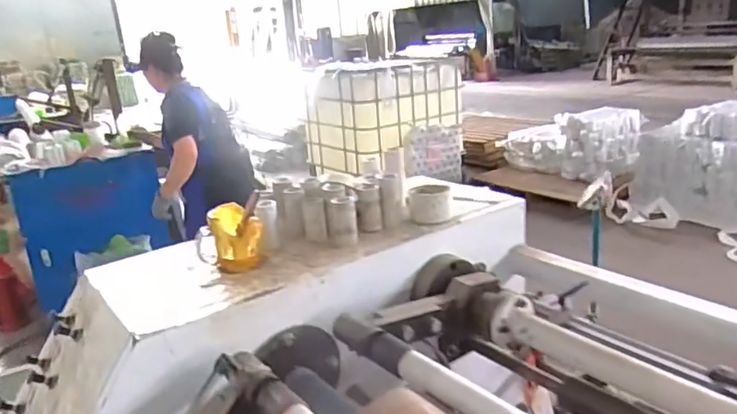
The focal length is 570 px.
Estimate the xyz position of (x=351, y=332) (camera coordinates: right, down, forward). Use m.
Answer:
(-0.026, 0.191, 0.869)

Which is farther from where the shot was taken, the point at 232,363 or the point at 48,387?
the point at 48,387

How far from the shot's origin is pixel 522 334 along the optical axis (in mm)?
900

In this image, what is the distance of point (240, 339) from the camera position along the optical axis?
835 mm

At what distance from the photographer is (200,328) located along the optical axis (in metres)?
0.80

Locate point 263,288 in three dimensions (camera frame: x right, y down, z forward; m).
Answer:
(-0.159, 0.124, 0.869)

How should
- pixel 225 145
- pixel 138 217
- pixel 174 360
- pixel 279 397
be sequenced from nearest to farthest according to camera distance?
pixel 279 397 → pixel 174 360 → pixel 225 145 → pixel 138 217

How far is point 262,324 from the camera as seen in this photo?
2.800ft

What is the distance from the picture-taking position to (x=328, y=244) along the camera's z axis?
3.427ft

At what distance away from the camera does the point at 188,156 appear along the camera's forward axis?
221.1 centimetres

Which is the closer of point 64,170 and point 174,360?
point 174,360

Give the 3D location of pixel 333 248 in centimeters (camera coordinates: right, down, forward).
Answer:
(-6.2, 7.4, 102.5)

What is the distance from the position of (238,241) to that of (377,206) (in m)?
0.26

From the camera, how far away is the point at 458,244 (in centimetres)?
107.4

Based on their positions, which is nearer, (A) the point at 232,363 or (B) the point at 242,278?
(A) the point at 232,363

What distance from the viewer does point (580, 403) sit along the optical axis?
92.9 centimetres

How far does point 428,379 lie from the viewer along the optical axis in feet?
2.40

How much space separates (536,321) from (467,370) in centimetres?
36.0

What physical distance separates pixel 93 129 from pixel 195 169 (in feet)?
2.21

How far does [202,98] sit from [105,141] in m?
0.71

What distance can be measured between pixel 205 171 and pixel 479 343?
1.61 meters

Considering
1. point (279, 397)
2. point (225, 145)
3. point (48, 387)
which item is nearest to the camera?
point (279, 397)

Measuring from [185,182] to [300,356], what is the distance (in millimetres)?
1595
